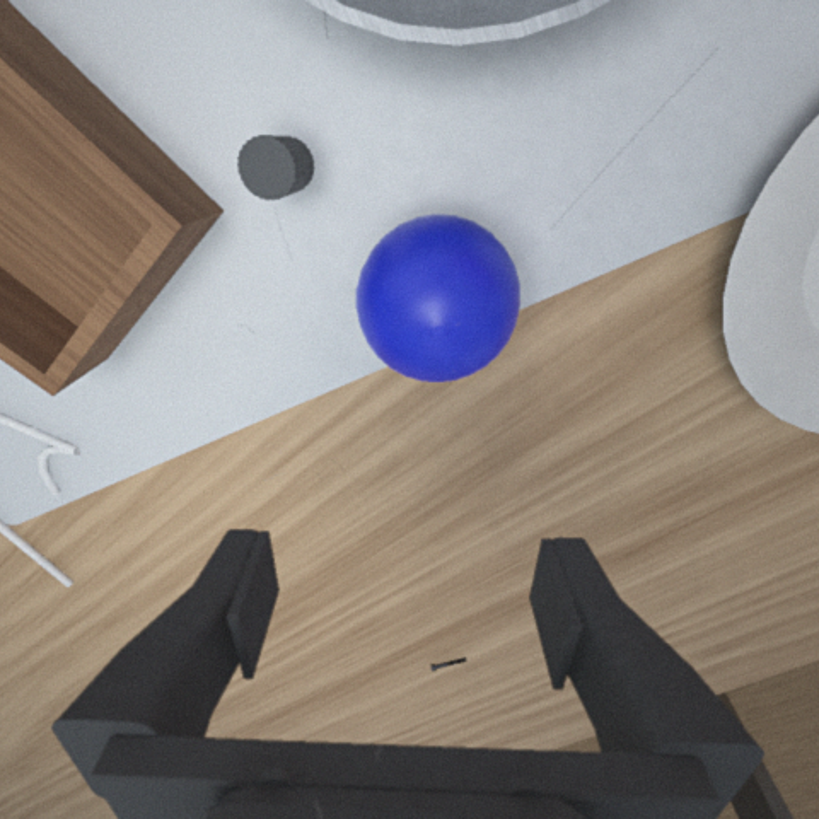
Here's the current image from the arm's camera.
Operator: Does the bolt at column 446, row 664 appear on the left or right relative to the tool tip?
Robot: right
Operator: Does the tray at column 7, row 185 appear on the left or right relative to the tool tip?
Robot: left
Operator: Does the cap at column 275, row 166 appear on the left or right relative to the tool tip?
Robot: left
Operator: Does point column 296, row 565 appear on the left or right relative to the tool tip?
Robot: left
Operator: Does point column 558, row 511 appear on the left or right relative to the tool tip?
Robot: right
